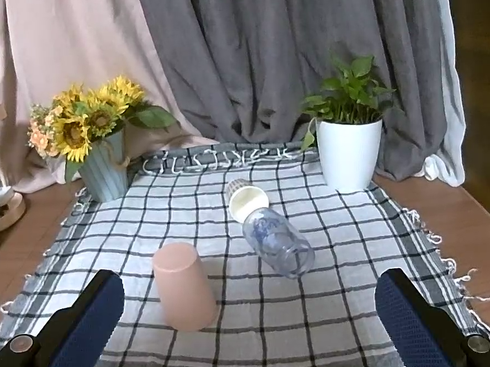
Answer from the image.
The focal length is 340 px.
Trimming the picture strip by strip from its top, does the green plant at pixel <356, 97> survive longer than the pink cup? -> no
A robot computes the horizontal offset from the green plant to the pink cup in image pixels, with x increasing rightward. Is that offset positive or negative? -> negative
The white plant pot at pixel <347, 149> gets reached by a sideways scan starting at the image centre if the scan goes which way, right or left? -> right
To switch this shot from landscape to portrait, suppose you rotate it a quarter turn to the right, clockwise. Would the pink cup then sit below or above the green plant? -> above
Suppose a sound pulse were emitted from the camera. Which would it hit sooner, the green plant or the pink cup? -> the pink cup
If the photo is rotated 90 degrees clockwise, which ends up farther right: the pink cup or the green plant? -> the green plant
